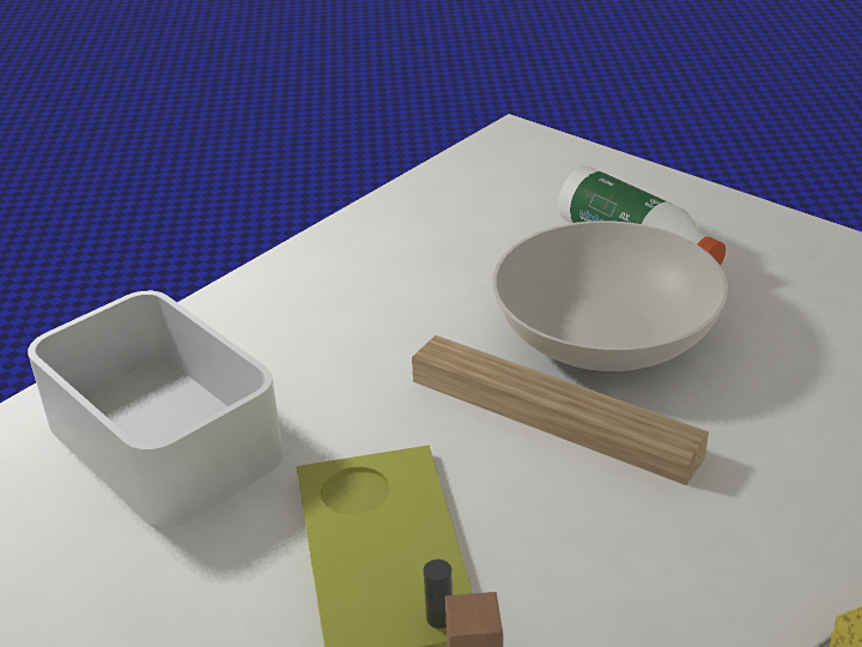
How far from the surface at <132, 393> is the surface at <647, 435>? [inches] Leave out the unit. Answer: 15.5
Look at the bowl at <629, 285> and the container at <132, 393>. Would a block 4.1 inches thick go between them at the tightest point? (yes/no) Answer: Yes.
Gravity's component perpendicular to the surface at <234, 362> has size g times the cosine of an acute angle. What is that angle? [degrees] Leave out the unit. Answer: 90
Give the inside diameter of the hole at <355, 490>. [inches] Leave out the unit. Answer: 1.9
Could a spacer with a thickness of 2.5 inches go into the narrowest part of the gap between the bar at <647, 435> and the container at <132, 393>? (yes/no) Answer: Yes.
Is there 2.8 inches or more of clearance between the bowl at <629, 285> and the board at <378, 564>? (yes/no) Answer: Yes.
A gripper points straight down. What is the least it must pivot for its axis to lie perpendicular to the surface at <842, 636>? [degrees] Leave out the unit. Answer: 89
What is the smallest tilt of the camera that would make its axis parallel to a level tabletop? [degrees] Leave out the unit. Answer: 35
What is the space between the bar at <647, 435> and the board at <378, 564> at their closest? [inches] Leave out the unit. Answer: 2.5
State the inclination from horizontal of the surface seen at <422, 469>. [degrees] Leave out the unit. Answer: 0
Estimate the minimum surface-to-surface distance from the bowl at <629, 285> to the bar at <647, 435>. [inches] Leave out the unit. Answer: 0.6
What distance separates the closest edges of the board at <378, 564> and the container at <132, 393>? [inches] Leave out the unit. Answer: 0.7
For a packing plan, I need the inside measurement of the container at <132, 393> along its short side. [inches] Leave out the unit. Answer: 4.1
